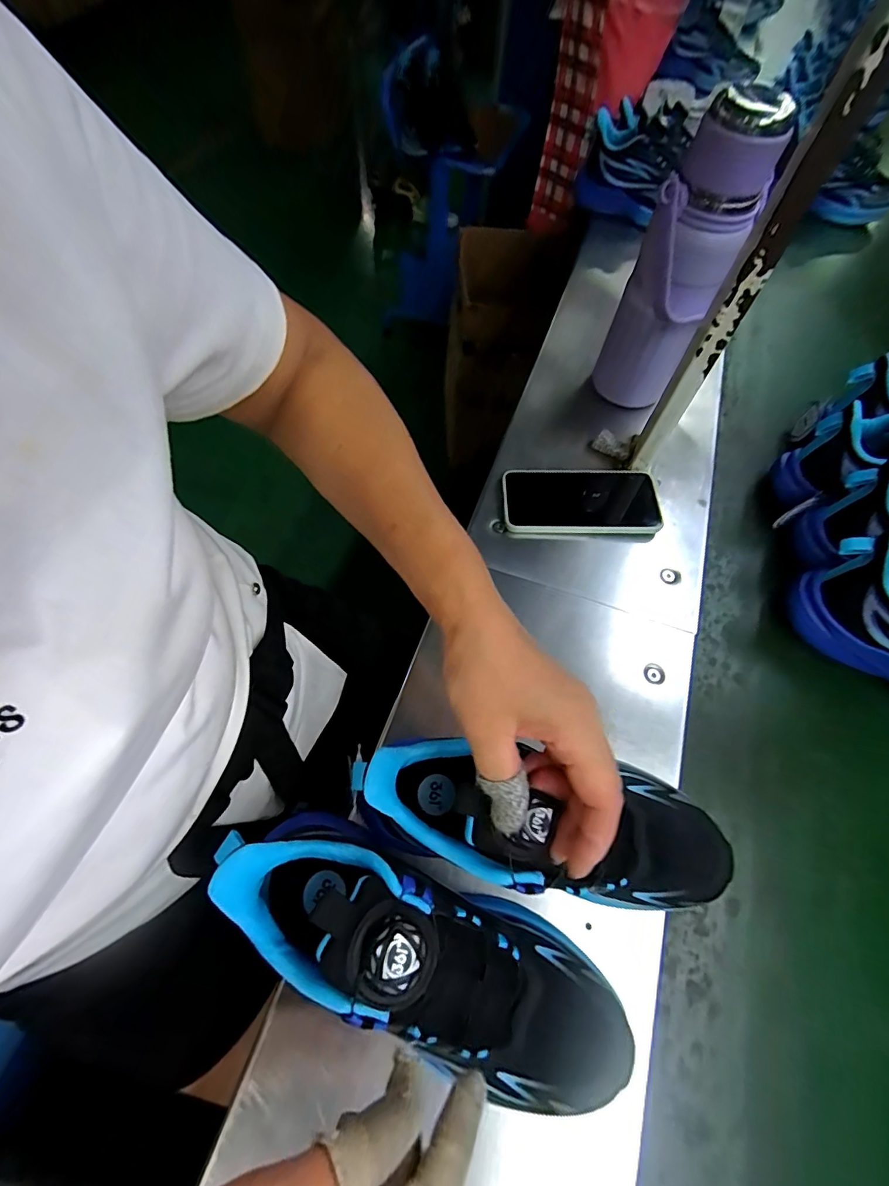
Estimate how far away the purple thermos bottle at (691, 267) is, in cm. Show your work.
Endpoints: (768, 86), (609, 403)
True size ≈ 35.9 cm
Size in pixels = √((768 − 609)² + (403 − 86)²) = 355 px
Focal length ≈ 460 px
Distance from the camera = focal length × true size / size in pixels = 460 × 35.9 / 355 = 46.5 cm
